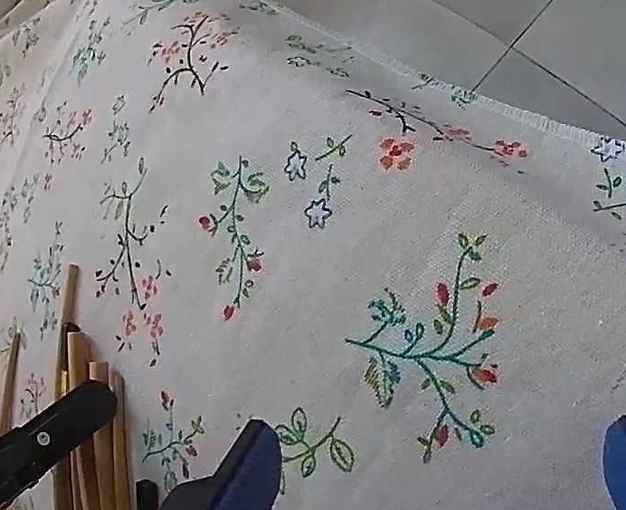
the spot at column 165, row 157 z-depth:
219 millimeters
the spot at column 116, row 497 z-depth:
211 millimeters
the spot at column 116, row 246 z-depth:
233 millimeters
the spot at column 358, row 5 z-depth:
518 millimeters
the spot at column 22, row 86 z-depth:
352 millimeters
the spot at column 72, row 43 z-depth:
305 millimeters
